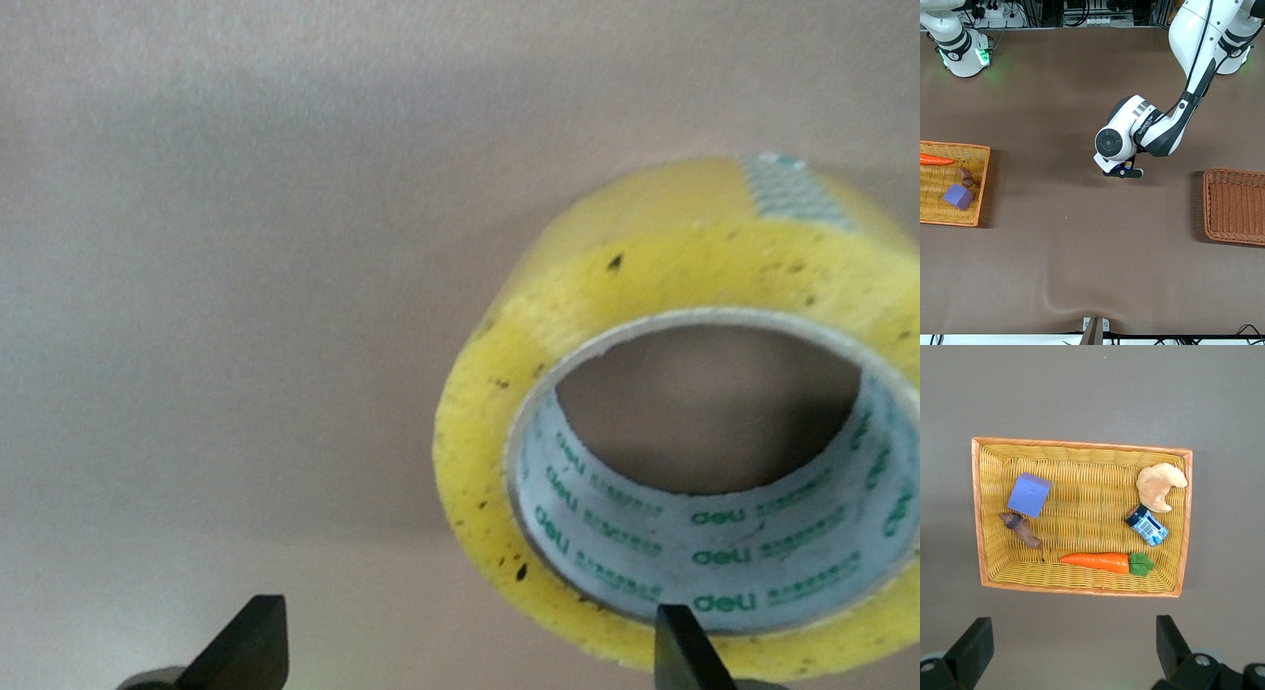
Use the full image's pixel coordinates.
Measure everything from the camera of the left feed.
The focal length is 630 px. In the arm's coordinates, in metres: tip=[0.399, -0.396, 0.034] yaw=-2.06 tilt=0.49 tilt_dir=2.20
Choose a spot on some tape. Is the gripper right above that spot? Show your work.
Tape: at (735, 439)
Spot straight below the gripper: (509, 526)
Error right in the picture ≈ 0.062 m
Error up in the picture ≈ 0.041 m
Picture right, in the arm's axes = (cos(yaw), sin(yaw)) = (cos(-2.06), sin(-2.06)) = (-0.470, -0.883)
Picture up, in the arm's axes = (-sin(yaw), cos(yaw)) = (0.883, -0.470)
Move = error right × picture right + error up × picture up = 0.062 × (-0.470, -0.883) + 0.041 × (0.883, -0.470) = (0.007, -0.074) m
Target = tip + move = (0.399, -0.396) + (0.007, -0.074) = (0.406, -0.470) m
Distance to move = √(0.007² + (-0.074)²) = 0.074 m
Lined up (within 0.02 m)? 0.074 ≥ 0.02, so no
